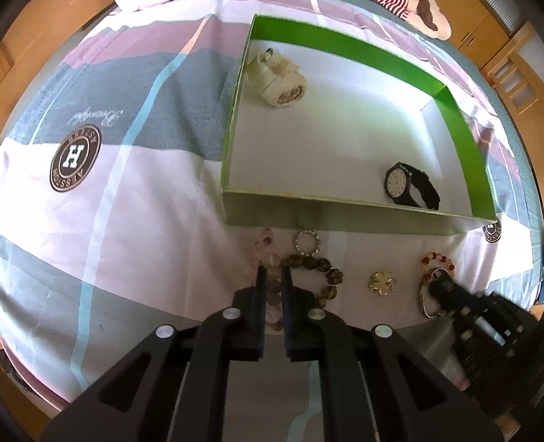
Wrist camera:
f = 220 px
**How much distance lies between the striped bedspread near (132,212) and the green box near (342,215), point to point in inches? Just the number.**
6.5

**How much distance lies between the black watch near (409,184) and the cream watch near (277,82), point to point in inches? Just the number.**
6.0

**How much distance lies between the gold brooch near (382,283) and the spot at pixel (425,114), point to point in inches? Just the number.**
10.8

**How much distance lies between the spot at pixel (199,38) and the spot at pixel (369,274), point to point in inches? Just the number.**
14.5

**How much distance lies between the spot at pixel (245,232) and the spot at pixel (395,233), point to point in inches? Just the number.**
5.8

